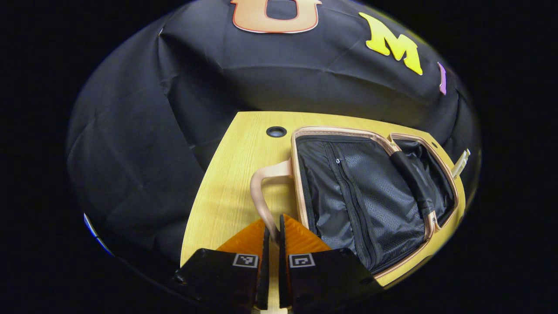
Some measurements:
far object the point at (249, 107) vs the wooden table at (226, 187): The point at (249, 107).
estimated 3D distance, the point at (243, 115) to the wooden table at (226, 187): 27.8 cm.
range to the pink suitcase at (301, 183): 17.1 cm.
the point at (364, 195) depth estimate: 17.1 cm.
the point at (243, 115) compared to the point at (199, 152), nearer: The point at (243, 115).
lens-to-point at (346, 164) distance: 21.4 cm.
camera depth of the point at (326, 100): 39.2 cm.
